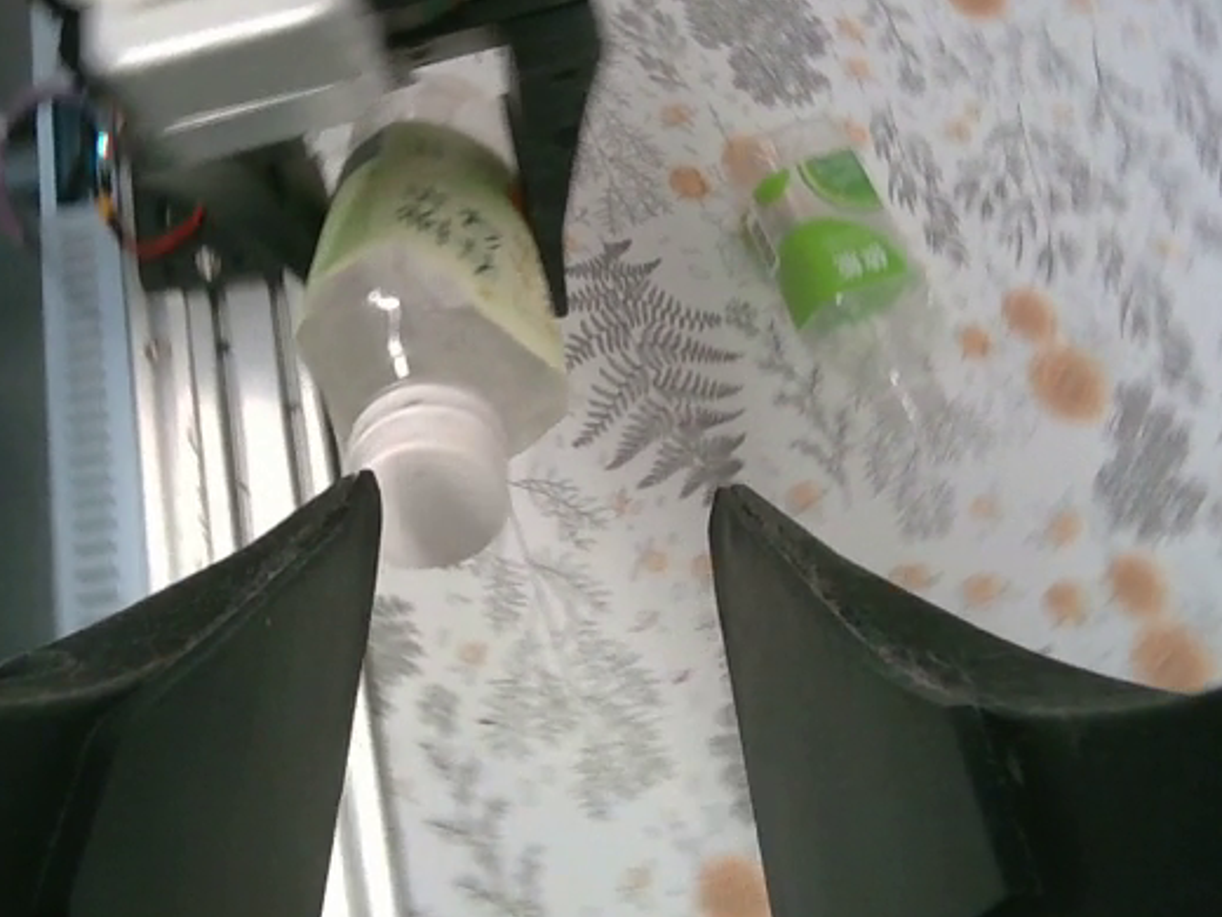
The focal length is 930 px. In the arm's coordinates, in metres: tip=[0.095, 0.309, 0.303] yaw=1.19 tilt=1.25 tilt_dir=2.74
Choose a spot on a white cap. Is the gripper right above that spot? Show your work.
White cap: pixel (433, 443)
Going straight down, the gripper lands at: (506, 663)
Error right in the image ~ -0.019 m
Error up in the image ~ 0.013 m
Image right, in the arm's axes = (cos(yaw), sin(yaw)) = (cos(1.19), sin(1.19)) = (0.372, 0.928)
Image up, in the arm's axes = (-sin(yaw), cos(yaw)) = (-0.928, 0.372)
Move = error right * image right + error up * image up = -0.019 * (0.372, 0.928) + 0.013 * (-0.928, 0.372) = (-0.019, -0.013) m
New position = tip + move = (0.095, 0.309) + (-0.019, -0.013) = (0.076, 0.296) m
Distance to move = sqrt((-0.019)**2 + (-0.013)**2) = 0.023 m
Lined up (within 0.02 m)? 0.023 >= 0.02, so no
